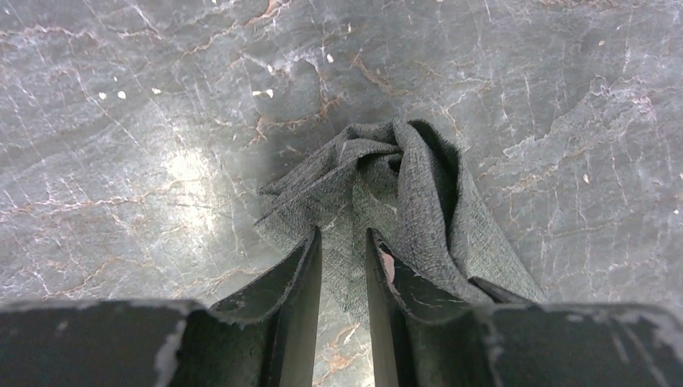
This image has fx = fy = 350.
The 3D distance between the surface at (612, 118) and the surface at (204, 193) comes to 22.6 centimetres.
Out of the surface at (326, 179) and the surface at (651, 28), closest to the camera is the surface at (326, 179).
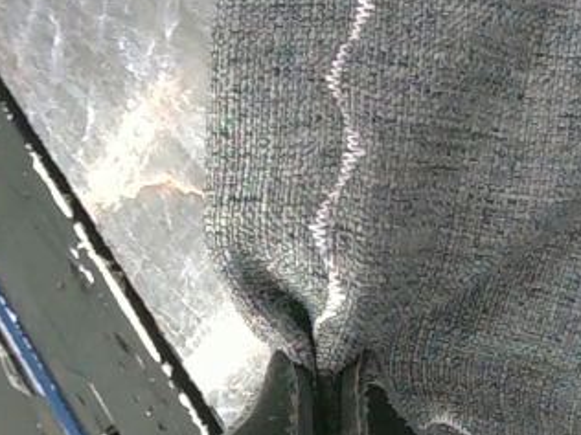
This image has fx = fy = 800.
The 3D distance between the surface at (260, 182) and the surface at (418, 26) comes to 3.6 centimetres.
